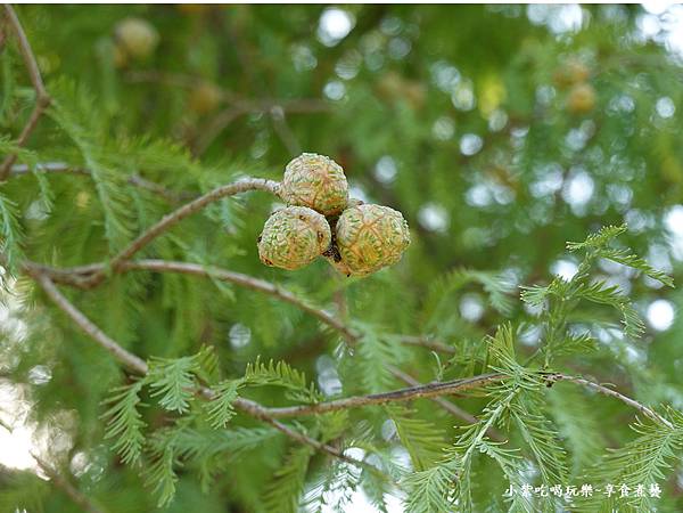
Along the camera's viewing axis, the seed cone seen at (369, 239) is 16.7 inches out.
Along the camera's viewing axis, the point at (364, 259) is 16.8 inches out.
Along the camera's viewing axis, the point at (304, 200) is 17.2 inches out.
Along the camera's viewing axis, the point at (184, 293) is 24.0 inches out.
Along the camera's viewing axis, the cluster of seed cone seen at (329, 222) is 17.7 inches out.
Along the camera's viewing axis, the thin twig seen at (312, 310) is 21.2 inches out.
